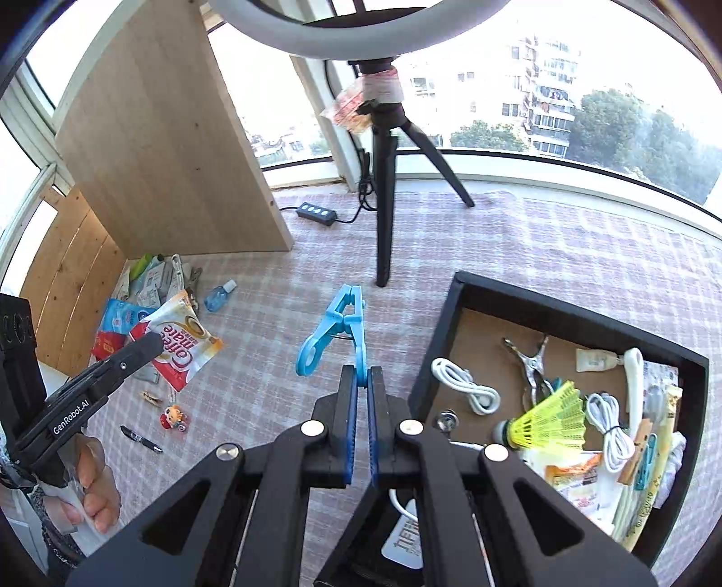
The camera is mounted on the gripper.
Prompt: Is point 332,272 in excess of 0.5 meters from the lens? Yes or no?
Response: No.

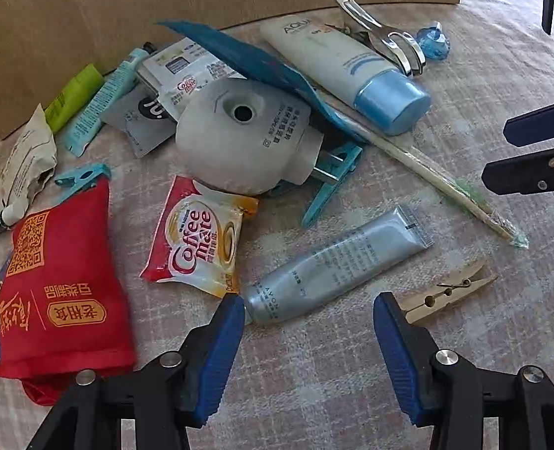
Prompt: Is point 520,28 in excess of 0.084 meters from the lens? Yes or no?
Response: Yes.

